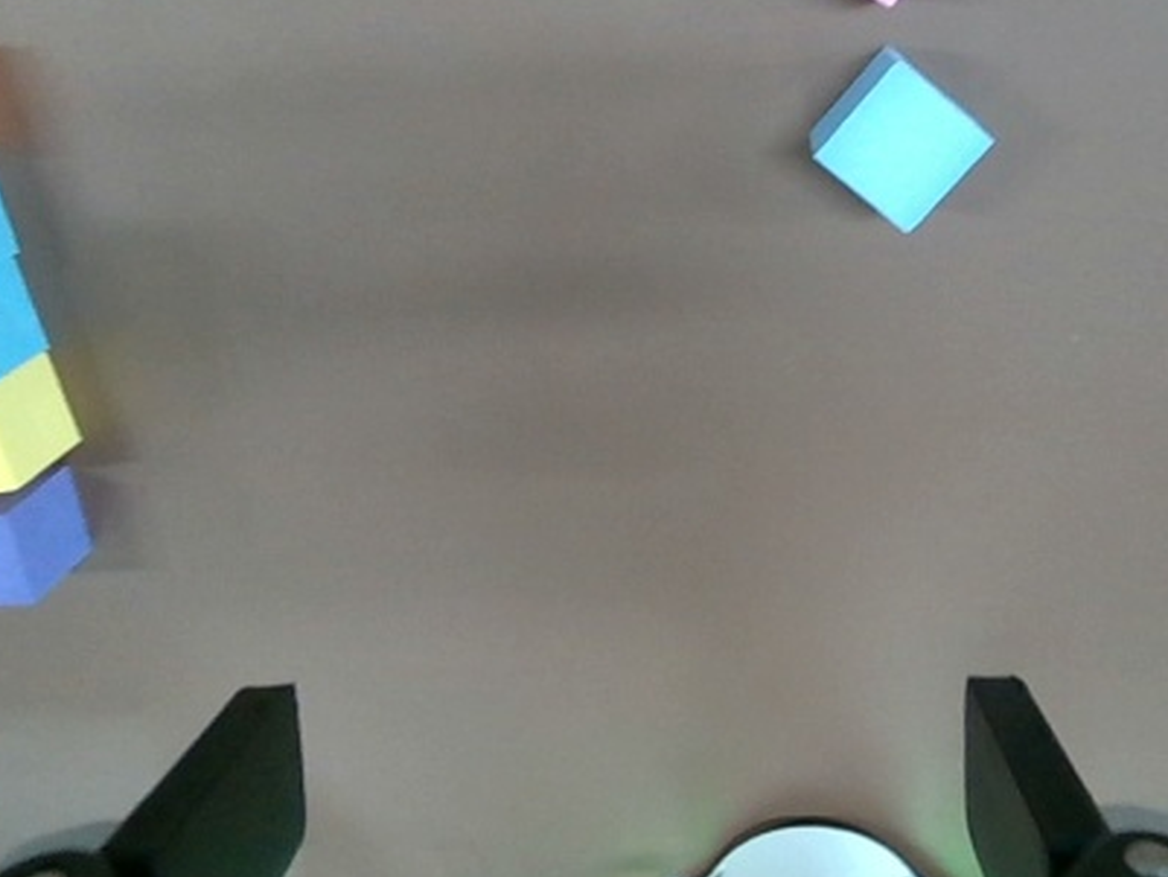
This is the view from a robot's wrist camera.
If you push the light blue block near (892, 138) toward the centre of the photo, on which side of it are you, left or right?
right
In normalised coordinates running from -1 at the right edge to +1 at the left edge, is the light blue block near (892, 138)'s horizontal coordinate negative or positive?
negative
